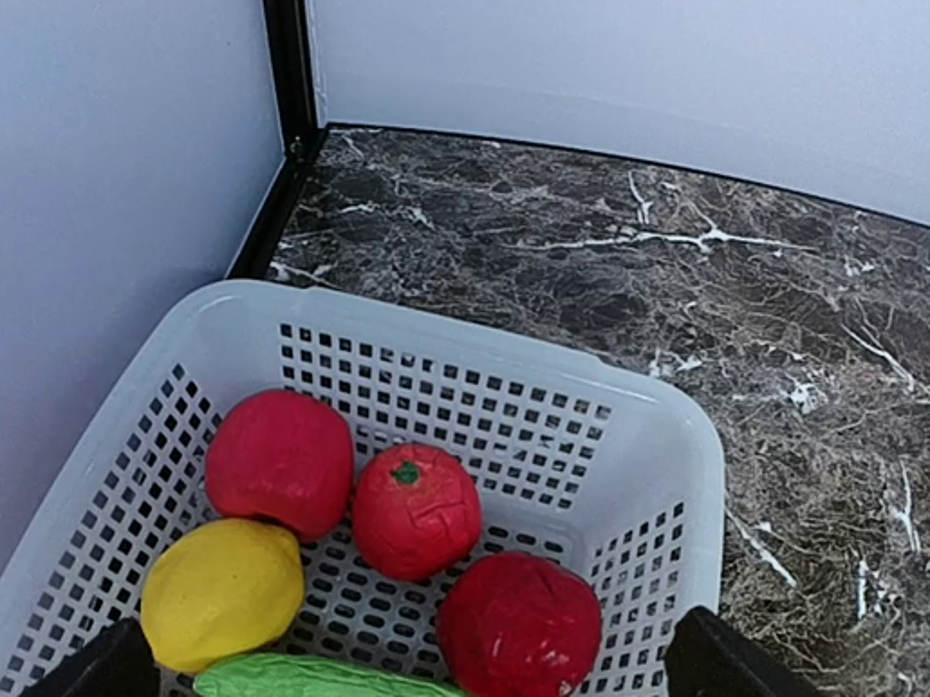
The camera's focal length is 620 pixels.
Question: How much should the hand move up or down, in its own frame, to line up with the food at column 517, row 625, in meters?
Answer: The gripper's vertical error to the food at column 517, row 625, expressed in its own frame, is 0.109 meters down.

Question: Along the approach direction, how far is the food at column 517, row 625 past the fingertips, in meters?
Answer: Approximately 0.093 meters.

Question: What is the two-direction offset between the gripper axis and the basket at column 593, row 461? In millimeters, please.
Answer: It's 90 millimeters to the right and 88 millimeters down in the gripper's frame.

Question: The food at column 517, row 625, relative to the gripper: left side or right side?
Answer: Confirmed: right.

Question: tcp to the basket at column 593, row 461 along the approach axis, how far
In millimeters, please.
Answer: 174 millimeters or so.

